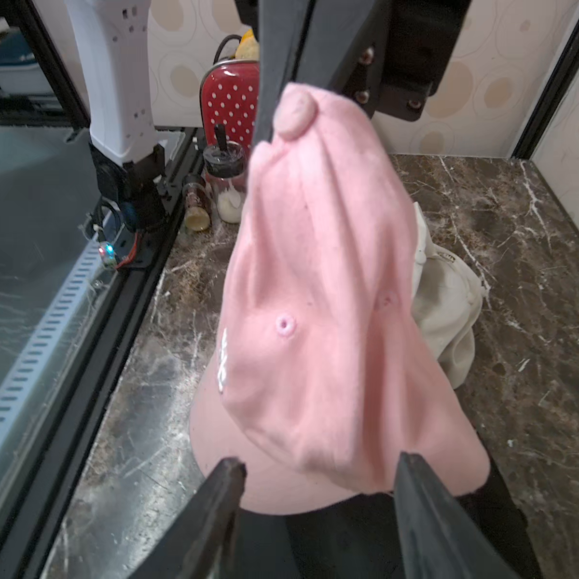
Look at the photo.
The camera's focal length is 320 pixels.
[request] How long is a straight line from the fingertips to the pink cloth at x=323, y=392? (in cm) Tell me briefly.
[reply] Close to 2 cm.
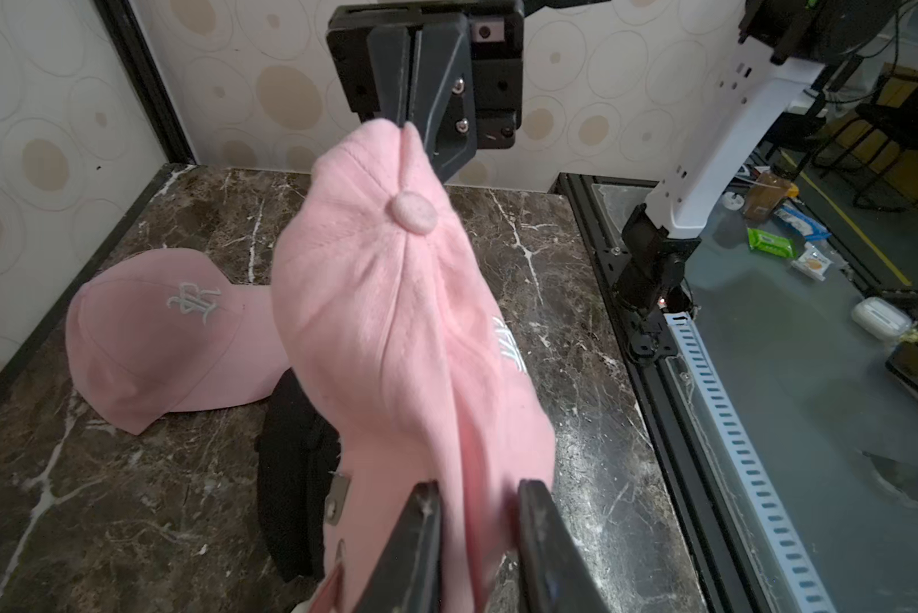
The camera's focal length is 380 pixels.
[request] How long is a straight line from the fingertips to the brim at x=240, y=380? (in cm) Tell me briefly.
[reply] Close to 42 cm.
